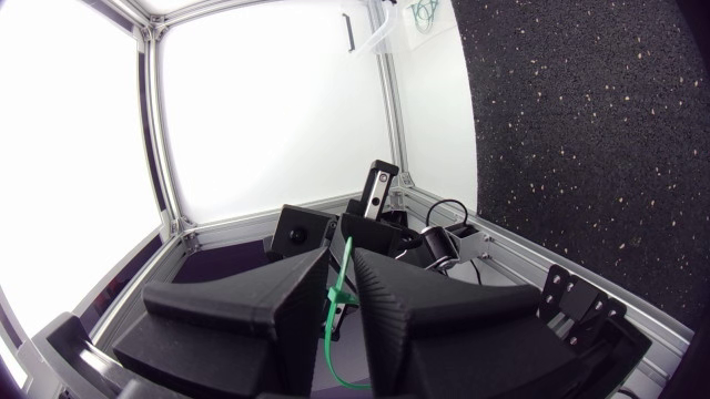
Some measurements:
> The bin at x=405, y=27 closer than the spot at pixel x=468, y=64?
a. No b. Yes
a. No
